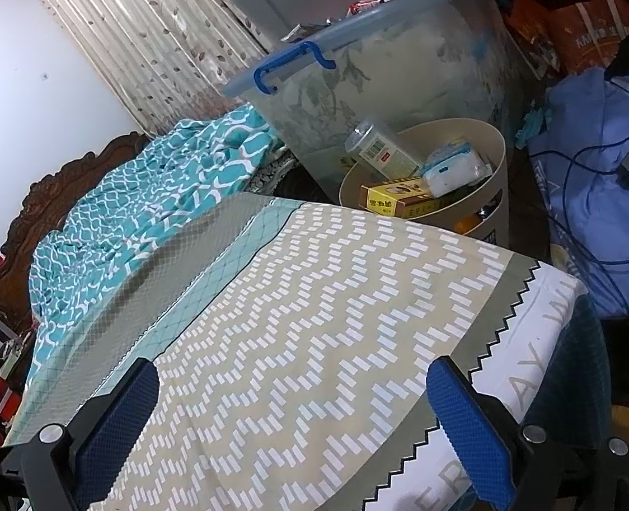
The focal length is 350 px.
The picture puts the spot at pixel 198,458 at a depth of 21.4 cm.
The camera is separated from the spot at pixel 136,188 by 185.6 cm.
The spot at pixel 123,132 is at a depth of 216.7 cm.
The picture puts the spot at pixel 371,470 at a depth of 15.5 cm.
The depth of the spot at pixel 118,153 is 212.5 cm.
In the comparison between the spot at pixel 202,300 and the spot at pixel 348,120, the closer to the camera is the spot at pixel 202,300.
